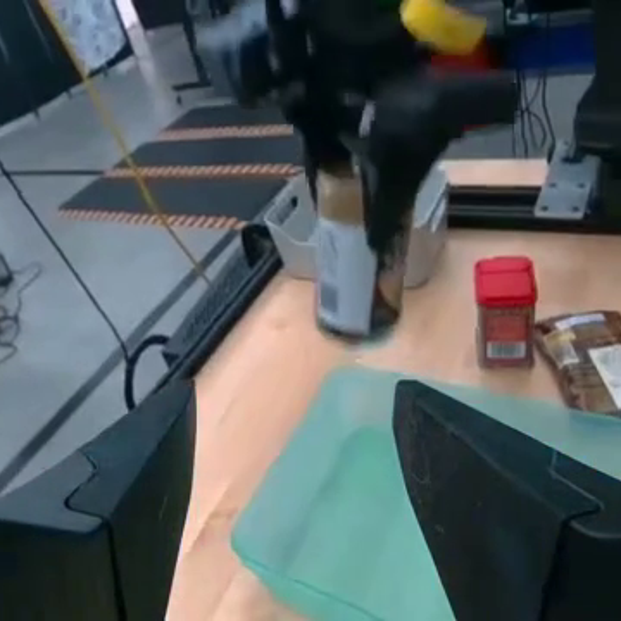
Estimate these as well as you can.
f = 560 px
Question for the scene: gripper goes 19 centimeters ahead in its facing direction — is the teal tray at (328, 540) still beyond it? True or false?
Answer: true
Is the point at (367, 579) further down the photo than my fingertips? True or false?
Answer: True.
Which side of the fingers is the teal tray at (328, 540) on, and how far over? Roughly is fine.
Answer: Close to 5 centimeters right.
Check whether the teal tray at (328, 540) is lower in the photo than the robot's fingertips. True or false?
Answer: True.
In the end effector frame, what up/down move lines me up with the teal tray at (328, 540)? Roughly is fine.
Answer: The teal tray at (328, 540) is 25 centimeters down.
